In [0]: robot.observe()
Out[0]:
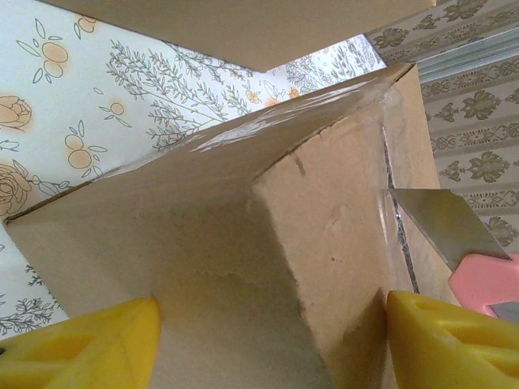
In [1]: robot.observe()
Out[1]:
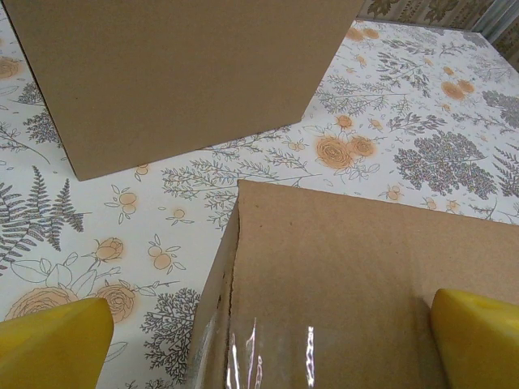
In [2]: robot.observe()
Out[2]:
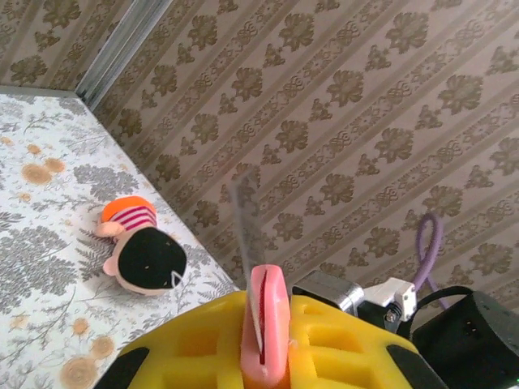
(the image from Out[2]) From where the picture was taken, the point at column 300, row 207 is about 67 centimeters away.
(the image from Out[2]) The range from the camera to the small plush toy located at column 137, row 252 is 44 centimeters.
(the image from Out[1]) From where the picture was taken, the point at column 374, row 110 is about 41 centimeters away.
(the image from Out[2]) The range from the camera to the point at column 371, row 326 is 7 centimeters.
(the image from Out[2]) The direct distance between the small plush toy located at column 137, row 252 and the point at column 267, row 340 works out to 43 centimeters.
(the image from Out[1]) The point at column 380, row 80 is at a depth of 45 centimeters.
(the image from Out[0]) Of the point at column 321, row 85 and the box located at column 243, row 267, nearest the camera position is the box located at column 243, row 267.
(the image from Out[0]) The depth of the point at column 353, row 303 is 8 centimeters.
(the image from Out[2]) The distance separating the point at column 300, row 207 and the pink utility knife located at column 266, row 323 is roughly 61 centimeters.
